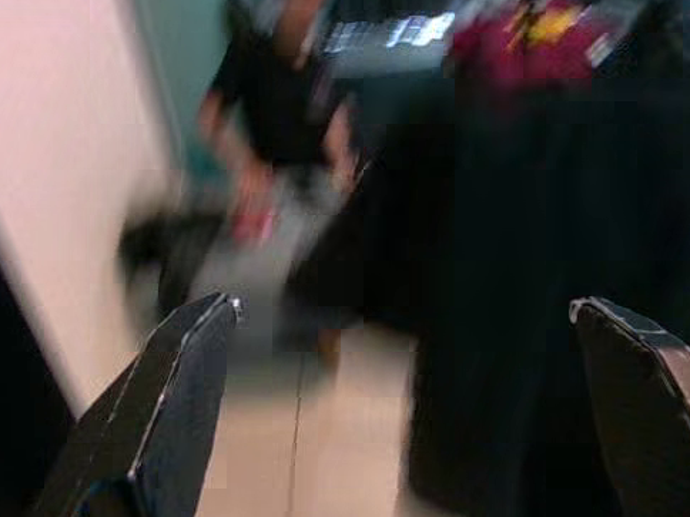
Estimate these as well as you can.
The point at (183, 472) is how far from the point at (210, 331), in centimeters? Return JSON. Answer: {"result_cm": 2}
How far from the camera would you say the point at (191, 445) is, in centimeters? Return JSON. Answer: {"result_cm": 9}
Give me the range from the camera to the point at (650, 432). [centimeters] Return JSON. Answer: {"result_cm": 8}
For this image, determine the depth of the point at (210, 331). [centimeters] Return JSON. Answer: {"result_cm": 10}
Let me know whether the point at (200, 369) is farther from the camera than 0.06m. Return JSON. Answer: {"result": true}
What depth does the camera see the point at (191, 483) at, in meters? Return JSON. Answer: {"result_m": 0.10}
